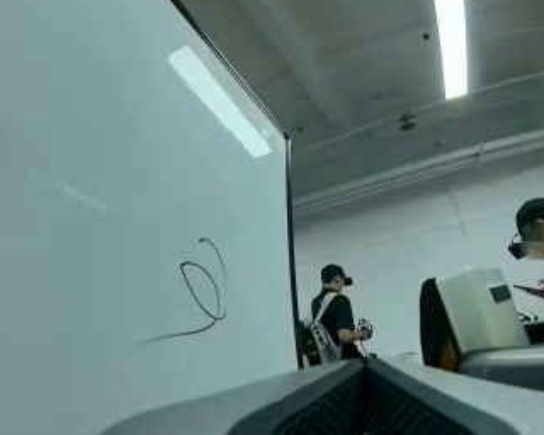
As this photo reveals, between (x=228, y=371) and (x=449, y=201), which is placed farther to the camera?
(x=449, y=201)

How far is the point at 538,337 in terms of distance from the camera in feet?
0.289

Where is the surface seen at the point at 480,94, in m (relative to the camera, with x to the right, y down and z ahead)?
(1.872, -1.230, 1.756)

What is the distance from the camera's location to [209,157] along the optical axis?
430 mm

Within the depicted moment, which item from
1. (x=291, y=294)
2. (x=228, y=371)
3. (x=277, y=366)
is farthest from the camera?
(x=291, y=294)

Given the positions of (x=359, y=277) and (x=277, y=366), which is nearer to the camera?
(x=277, y=366)

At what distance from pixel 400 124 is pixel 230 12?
1.821 m

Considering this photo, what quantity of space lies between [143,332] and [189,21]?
49.6 cm

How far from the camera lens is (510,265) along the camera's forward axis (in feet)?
5.649

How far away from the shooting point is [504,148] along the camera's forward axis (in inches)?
72.69

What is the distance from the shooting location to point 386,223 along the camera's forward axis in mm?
2639

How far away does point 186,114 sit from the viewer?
399 mm

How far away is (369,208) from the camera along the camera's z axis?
2.815m

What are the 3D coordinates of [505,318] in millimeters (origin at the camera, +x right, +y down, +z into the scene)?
(107, 49, 82)

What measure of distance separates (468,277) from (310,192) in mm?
2857

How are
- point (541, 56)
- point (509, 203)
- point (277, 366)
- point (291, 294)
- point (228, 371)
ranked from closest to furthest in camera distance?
point (228, 371), point (277, 366), point (291, 294), point (541, 56), point (509, 203)

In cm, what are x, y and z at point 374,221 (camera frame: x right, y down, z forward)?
(114.5, 4.5, 272.1)

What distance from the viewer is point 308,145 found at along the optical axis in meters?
2.722

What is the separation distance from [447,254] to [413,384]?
2.717m

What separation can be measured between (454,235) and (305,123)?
1.979m

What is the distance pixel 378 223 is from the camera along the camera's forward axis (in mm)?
2695

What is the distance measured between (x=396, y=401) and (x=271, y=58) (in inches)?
97.06

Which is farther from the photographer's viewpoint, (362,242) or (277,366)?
(362,242)
